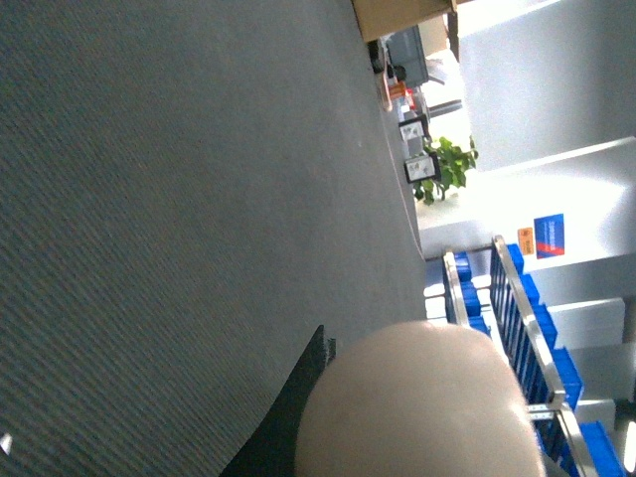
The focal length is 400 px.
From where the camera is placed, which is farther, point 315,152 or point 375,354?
point 315,152

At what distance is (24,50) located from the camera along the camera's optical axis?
0.123 metres

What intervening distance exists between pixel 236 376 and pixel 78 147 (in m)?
0.122

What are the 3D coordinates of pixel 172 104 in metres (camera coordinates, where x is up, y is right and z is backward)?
(0.067, -0.074, -0.187)

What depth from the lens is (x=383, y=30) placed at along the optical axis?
3.390 feet

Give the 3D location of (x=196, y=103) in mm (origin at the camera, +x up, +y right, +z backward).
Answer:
(75, -69, -207)

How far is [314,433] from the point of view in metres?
0.075

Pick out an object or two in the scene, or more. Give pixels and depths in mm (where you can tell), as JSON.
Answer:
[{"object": "tray", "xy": [417, 407], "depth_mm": 68}, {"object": "metal rack", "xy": [517, 318]}]

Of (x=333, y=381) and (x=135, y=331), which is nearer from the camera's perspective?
(x=333, y=381)

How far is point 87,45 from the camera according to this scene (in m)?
0.147

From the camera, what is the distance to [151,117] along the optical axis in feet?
0.563

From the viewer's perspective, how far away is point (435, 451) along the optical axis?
0.062 m

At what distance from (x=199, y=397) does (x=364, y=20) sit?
1.102 m

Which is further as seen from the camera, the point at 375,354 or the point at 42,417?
the point at 42,417

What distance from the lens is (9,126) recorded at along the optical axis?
11.5 cm

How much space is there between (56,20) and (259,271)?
0.491 ft

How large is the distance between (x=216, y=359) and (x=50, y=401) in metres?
0.077

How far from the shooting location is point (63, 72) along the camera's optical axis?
5.29 inches
